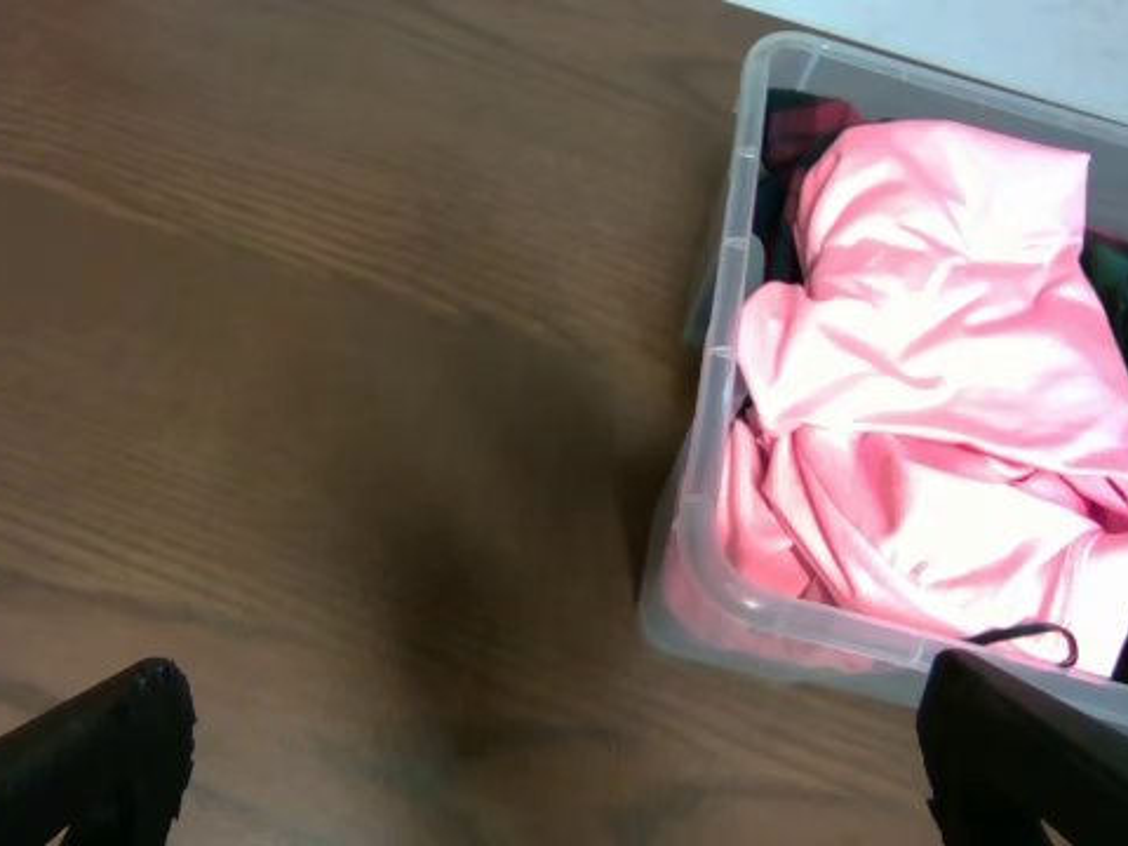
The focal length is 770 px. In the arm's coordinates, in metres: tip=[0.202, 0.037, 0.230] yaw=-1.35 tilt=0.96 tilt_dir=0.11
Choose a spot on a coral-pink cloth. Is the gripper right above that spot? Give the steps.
Coral-pink cloth: at (943, 473)
Going straight down, the gripper lands at: (440, 790)
Error right in the image ≈ 0.143 m
Error up in the image ≈ 0.085 m
Image right, in the arm's axes = (cos(yaw), sin(yaw)) = (cos(-1.35), sin(-1.35)) = (0.219, -0.976)
Image up, in the arm's axes = (-sin(yaw), cos(yaw)) = (0.976, 0.219)
Move = error right · image right + error up · image up = 0.143 · (0.219, -0.976) + 0.085 · (0.976, 0.219) = (0.114, -0.121) m
Target = tip + move = (0.202, 0.037) + (0.114, -0.121) = (0.316, -0.084) m
Length of the move = √(0.114² + (-0.121)²) = 0.166 m
Lined up (within 0.02 m)? 0.166 ≥ 0.02, so no
